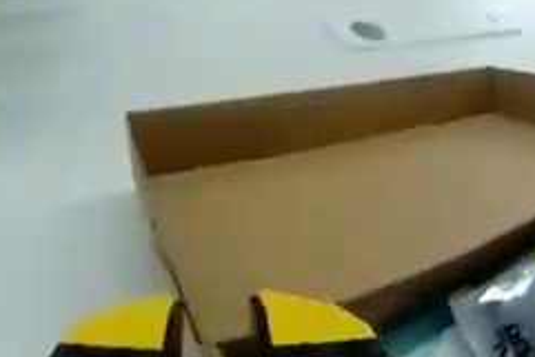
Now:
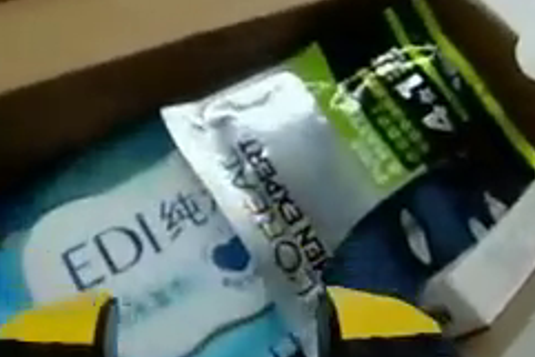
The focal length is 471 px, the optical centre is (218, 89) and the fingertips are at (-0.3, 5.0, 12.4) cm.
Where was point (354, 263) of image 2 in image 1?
out of view
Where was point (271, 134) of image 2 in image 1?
[526, 317]
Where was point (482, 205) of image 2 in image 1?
out of view
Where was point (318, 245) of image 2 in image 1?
out of view
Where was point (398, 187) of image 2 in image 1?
out of view
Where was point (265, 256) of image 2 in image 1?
out of view
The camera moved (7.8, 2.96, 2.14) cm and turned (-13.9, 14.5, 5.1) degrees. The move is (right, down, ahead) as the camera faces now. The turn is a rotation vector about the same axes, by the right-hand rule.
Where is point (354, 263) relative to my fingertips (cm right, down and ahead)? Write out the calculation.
In image 1: out of view, so can't triangulate
Estimated depth ≈ 16.4 cm
Right of the camera ≈ 5.1 cm
Down from the camera ≈ 6.6 cm
From the fingertips = (right, down, depth) - fingertips = (5.1, 6.6, 16.4) - (-0.3, 5.0, 12.4) = (5.4, 1.6, 4.0) cm
Between the fingers? no
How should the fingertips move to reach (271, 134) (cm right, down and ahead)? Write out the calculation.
In image 1: (526, 317)
Lens distortion: too large to triangulate
Estimated depth ≈ 18.8 cm
Right of the camera = (x - centre x) · depth / focal length = (271 - 218) · 18.8 / 471 = 2.1 cm
Down from the camera = (y - centre y) · depth / focal length = (134 - 89) · 18.8 / 471 = 1.8 cm
From the fingertips = (right, down, depth) - fingertips = (2.1, 1.8, 18.8) - (-0.3, 5.0, 12.4) = (2.4, -3.2, 6.4) cm
Between the fingers? no
